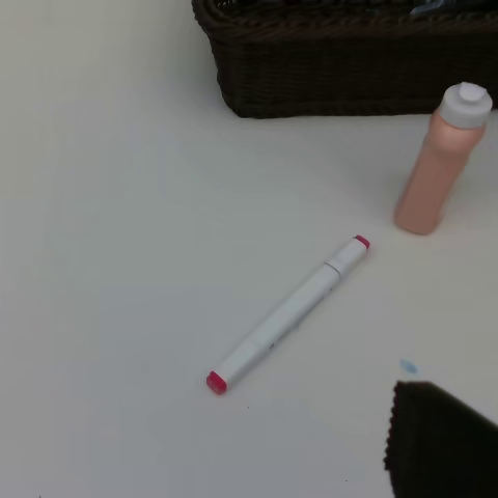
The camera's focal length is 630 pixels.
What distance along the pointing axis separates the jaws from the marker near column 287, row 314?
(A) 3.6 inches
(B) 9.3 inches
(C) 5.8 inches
B

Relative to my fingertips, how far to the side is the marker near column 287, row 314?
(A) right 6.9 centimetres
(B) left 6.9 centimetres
A

